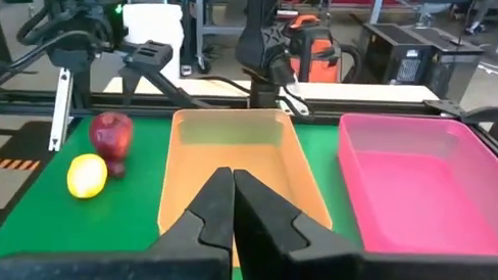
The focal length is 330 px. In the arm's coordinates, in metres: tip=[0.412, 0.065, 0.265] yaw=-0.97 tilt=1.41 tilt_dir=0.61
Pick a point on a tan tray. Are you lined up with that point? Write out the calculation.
Tan tray: at (233, 157)
Where the gripper would land, going straight down: below the picture
Error right in the picture ≈ 0.025 m
Error up in the picture ≈ 0.358 m
Picture right, in the arm's axes = (cos(yaw), sin(yaw)) = (cos(-0.97), sin(-0.97)) = (0.565, -0.825)
Picture up, in the arm's axes = (-sin(yaw), cos(yaw)) = (0.825, 0.565)
Move = error right × picture right + error up × picture up = 0.025 × (0.565, -0.825) + 0.358 × (0.825, 0.565) = (0.309, 0.182) m
Goal = tip + move = (0.412, 0.065) + (0.309, 0.182) = (0.721, 0.247) m
Distance to move = √(0.309² + 0.182²) = 0.359 m
Lined up (within 0.02 m)? 0.359 ≥ 0.02, so no
